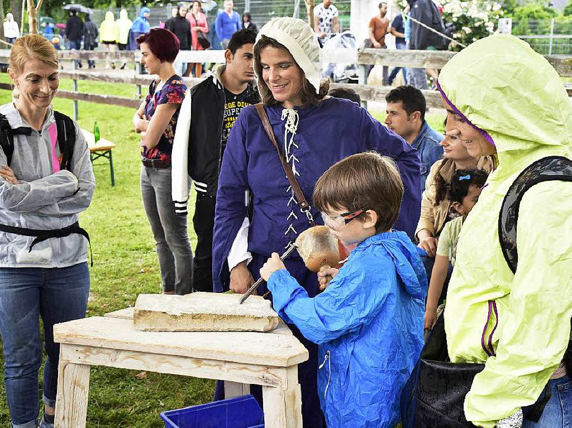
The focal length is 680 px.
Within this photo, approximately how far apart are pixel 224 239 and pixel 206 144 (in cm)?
147

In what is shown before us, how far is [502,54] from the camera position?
156cm

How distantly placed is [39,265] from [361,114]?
1.51 metres

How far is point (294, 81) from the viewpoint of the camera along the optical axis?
279 centimetres

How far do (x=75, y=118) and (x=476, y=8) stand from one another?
28.0ft

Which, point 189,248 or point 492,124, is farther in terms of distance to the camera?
point 189,248

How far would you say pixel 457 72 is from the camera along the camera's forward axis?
5.30 ft

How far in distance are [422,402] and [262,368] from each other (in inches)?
20.6

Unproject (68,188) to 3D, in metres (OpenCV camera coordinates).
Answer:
(-0.95, -0.11, 2.95)

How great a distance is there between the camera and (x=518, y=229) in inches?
58.0

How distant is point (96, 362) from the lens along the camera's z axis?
2.20 m

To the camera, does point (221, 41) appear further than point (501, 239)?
Yes

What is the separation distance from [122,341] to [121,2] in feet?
120

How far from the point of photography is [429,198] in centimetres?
392

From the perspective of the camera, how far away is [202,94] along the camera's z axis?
4.21 metres

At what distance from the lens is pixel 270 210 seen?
9.12 ft

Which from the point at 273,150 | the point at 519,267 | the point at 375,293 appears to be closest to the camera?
the point at 519,267

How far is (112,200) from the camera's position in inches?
363

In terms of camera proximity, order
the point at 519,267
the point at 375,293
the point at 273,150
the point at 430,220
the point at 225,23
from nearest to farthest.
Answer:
the point at 519,267
the point at 375,293
the point at 273,150
the point at 430,220
the point at 225,23

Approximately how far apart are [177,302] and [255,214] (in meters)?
0.64

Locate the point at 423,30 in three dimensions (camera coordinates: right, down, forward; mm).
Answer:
(2055, -2755, 10133)

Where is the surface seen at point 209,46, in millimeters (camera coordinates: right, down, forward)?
(-1946, -4245, 17125)

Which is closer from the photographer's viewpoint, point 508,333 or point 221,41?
point 508,333
